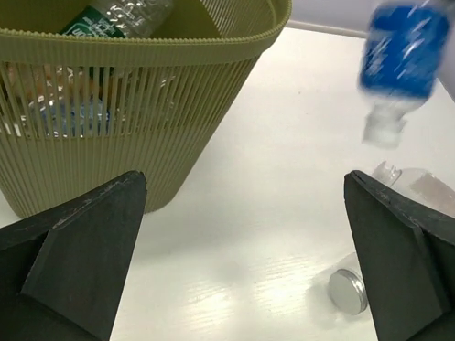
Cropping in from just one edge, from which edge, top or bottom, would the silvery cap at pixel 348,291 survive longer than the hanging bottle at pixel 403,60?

Top

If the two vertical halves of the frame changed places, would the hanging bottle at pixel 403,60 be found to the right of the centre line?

No

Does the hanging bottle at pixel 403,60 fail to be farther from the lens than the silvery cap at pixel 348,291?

Yes

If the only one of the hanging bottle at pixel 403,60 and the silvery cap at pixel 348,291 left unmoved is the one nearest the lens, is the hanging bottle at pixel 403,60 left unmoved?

Yes

